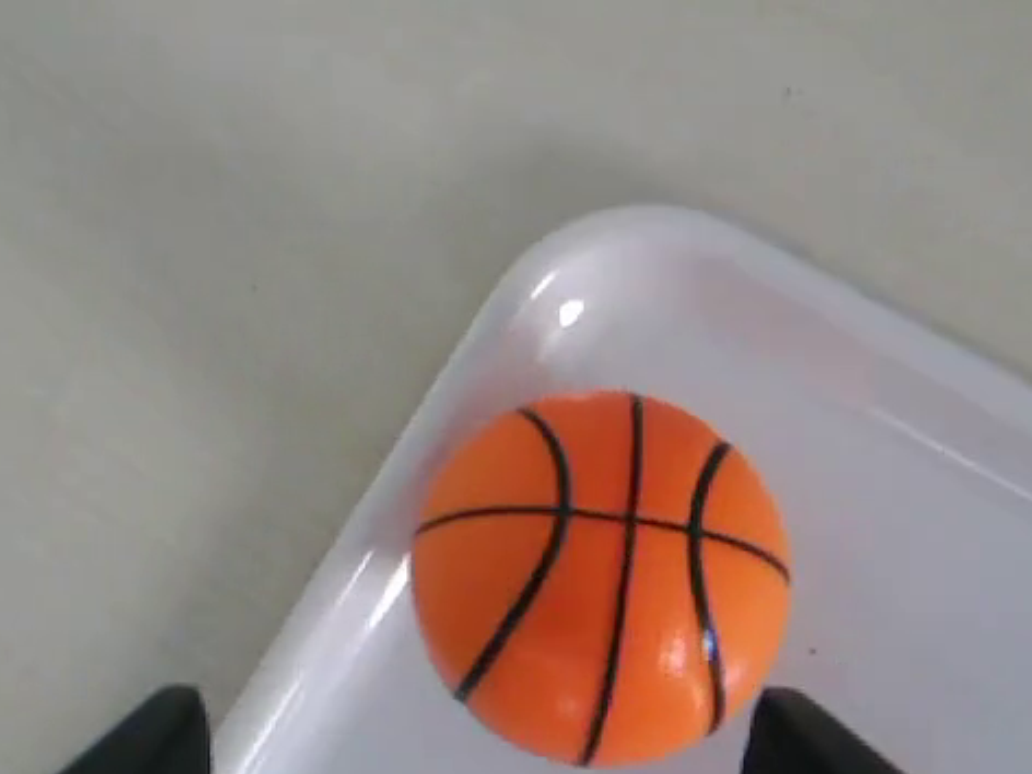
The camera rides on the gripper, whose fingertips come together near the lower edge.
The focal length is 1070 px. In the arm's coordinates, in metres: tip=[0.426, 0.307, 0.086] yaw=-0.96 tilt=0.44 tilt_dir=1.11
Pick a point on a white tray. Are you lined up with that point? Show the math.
White tray: at (971, 724)
Where the gripper would land: (525, 715)
Offset right in the picture ≈ 0.069 m
Offset up in the picture ≈ -0.007 m
Picture right, in the arm's axes = (cos(yaw), sin(yaw)) = (cos(-0.96), sin(-0.96)) = (0.574, -0.819)
Picture up, in the arm's axes = (-sin(yaw), cos(yaw)) = (0.819, 0.574)
Move = offset right * picture right + offset up * picture up = 0.069 * (0.574, -0.819) + (-0.007) * (0.819, 0.574) = (0.034, -0.061) m
Goal = tip + move = (0.426, 0.307) + (0.034, -0.061) = (0.460, 0.246) m
Length of the move = sqrt(0.034^2 + (-0.061)^2) = 0.070 m
Lined up (within 0.02 m)? 0.070 >= 0.02, so no
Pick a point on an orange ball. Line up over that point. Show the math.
Orange ball: at (600, 573)
Where the gripper would land: (525, 715)
Offset right in the picture ≈ 0.010 m
Offset up in the picture ≈ 0.020 m
Picture right, in the arm's axes = (cos(yaw), sin(yaw)) = (cos(-0.96), sin(-0.96)) = (0.574, -0.819)
Picture up, in the arm's axes = (-sin(yaw), cos(yaw)) = (0.819, 0.574)
Move = offset right * picture right + offset up * picture up = 0.010 * (0.574, -0.819) + 0.020 * (0.819, 0.574) = (0.022, 0.003) m
Goal = tip + move = (0.426, 0.307) + (0.022, 0.003) = (0.448, 0.310) m
Length of the move = sqrt(0.022^2 + 0.003^2) = 0.022 m
Lined up before the move (within 0.02 m)? 0.022 >= 0.02, so no
